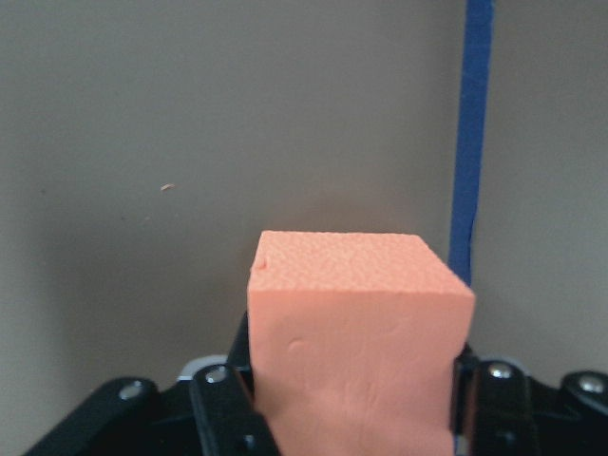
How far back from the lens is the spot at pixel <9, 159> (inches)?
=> 6.2 inches.
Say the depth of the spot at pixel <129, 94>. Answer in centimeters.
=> 15.5 centimeters.
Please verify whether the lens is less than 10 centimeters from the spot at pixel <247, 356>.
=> No.
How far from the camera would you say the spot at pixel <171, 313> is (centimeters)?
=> 17.4 centimeters.
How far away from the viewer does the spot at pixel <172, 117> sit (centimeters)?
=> 15.8 centimeters.
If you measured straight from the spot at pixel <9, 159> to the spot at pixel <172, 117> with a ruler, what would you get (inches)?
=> 2.4 inches.
